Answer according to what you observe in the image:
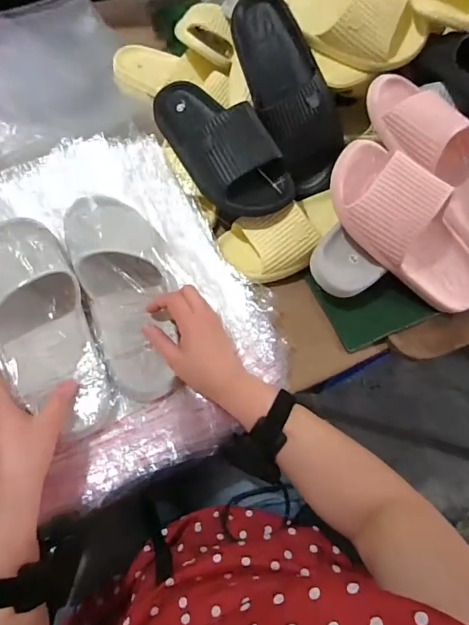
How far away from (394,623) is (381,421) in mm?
1048

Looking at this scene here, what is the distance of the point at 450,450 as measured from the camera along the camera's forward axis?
122.9cm

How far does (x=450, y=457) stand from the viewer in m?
1.221

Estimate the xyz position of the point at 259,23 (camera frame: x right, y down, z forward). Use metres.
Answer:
(0.036, -0.409, 0.595)

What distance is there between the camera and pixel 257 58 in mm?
607

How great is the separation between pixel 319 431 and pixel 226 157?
1.182ft

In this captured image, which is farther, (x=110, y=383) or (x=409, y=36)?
(x=409, y=36)

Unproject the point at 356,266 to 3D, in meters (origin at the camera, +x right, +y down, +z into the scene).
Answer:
(0.162, -0.061, 0.558)

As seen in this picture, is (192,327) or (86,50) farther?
(86,50)

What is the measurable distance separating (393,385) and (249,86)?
0.974 m

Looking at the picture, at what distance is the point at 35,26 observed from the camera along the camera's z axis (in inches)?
32.82

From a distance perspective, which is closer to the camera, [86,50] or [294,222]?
[294,222]

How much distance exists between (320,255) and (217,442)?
267 millimetres

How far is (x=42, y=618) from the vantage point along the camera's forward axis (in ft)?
1.206

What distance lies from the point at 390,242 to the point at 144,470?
38.5cm

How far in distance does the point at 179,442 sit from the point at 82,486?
0.352 feet

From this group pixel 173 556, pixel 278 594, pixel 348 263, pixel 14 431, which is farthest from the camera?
pixel 348 263

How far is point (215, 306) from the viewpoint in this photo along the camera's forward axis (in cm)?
53.9

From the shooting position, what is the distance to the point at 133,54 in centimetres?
77.8

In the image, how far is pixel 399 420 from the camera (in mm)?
1254

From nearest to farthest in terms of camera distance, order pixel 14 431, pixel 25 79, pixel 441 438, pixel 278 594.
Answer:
pixel 278 594 < pixel 14 431 < pixel 25 79 < pixel 441 438

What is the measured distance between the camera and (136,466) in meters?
0.444

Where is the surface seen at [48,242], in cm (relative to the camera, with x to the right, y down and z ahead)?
(-21.7, -8.2, 49.3)
